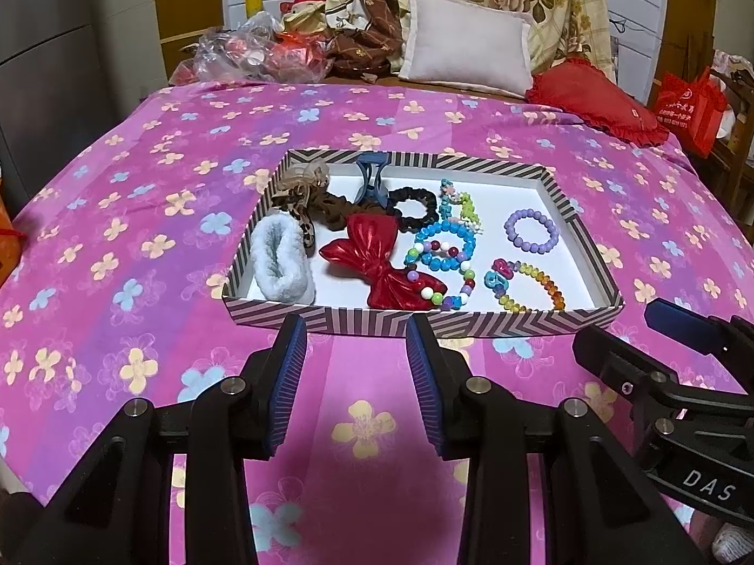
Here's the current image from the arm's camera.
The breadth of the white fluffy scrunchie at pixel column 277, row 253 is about 42 mm.
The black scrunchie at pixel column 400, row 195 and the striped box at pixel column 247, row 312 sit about 211 mm from each other.
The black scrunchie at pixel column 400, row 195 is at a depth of 364 mm.
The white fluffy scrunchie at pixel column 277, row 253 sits 250 mm from the camera.
